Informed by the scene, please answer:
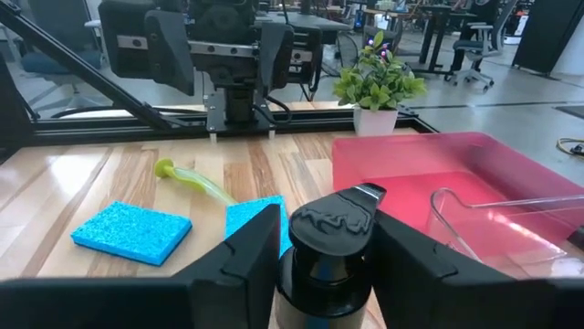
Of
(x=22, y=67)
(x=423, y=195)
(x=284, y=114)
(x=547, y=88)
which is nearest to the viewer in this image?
(x=423, y=195)

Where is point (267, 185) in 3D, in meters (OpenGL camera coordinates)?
(-0.033, -0.027, -0.431)

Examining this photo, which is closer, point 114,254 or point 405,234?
point 405,234

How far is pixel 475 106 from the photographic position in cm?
359.0

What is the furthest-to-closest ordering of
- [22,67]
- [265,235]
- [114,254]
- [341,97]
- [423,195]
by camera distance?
[22,67] → [341,97] → [423,195] → [114,254] → [265,235]

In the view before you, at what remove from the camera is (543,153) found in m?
2.523

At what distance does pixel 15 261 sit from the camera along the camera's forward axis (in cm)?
29.6

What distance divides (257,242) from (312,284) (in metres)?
0.023

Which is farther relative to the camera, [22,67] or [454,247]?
[22,67]

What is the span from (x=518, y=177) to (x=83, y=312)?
506mm

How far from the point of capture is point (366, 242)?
8.1cm

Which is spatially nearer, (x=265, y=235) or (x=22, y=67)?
(x=265, y=235)

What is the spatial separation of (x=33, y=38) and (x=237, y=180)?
34.6cm

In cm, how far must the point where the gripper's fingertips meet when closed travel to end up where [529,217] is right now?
30.1

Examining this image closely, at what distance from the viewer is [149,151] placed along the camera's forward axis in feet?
1.650

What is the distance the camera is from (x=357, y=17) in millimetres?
5044

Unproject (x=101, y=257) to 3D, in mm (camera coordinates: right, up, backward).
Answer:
(-196, -93, -306)

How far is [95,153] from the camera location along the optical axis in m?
0.489

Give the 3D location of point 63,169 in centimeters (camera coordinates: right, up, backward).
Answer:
(-34.5, -0.3, -44.5)

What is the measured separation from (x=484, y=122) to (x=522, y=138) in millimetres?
406

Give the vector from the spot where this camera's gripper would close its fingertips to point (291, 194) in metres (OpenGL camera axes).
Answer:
(-0.009, -0.019, -0.307)

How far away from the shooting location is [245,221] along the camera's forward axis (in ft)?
0.984

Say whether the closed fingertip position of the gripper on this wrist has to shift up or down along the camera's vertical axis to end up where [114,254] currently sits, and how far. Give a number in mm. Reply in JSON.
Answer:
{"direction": "down", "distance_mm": 73}

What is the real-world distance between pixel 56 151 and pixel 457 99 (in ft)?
14.086

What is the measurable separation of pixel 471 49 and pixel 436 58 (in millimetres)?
463

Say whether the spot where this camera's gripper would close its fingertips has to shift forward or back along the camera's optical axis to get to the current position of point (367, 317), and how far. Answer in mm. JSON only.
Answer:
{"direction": "forward", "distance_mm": 151}

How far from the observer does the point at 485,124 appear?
306.8cm
